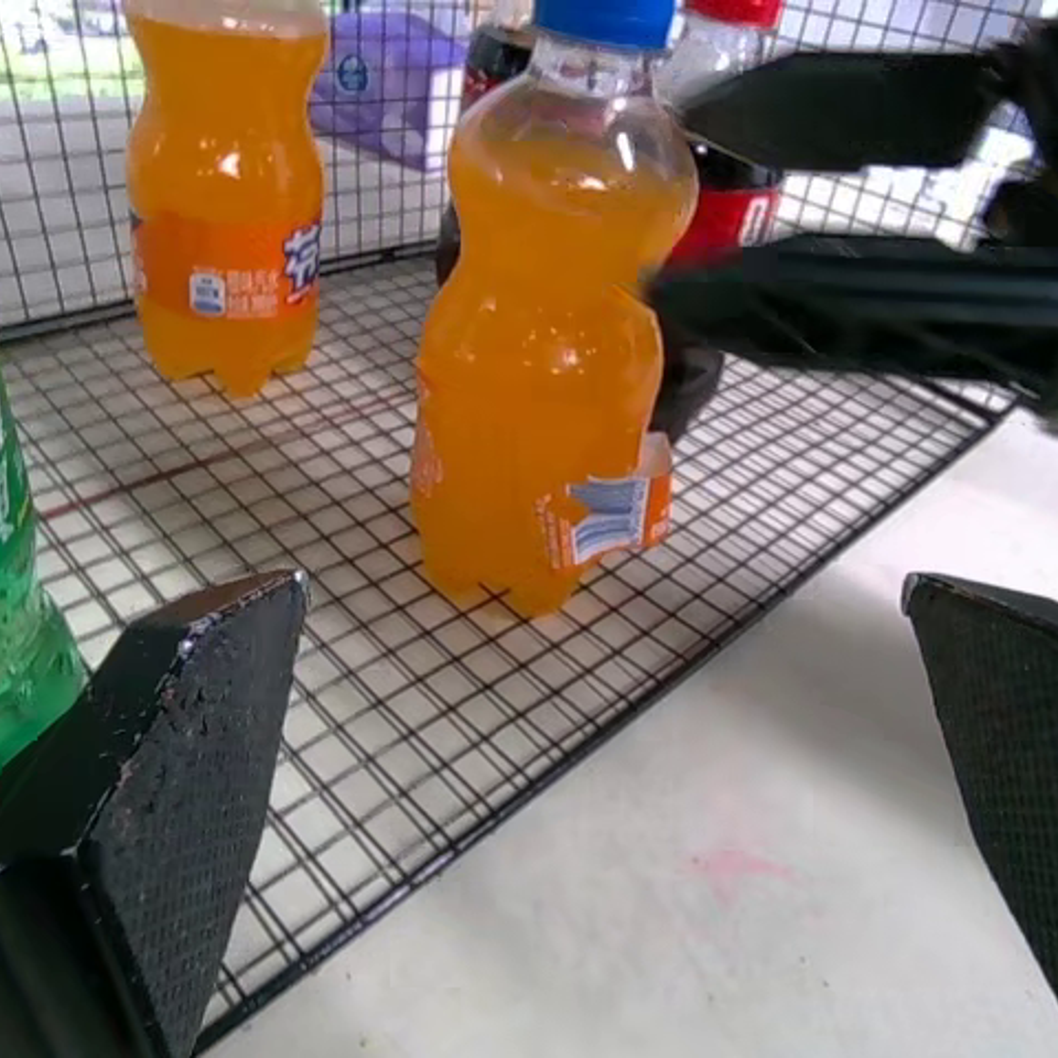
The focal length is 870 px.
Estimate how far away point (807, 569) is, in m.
0.29
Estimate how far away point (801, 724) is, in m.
0.23
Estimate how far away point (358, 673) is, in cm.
22.7
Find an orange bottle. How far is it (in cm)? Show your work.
Position in the image: (225, 164)
Edges: (131, 198), (322, 198)
Apparent span = 322 − 131 = 191 px
Physical span ≈ 5.9 cm
Distance = focal length × physical span / apparent span = 870 × 5.9 / 191 = 26.9 cm
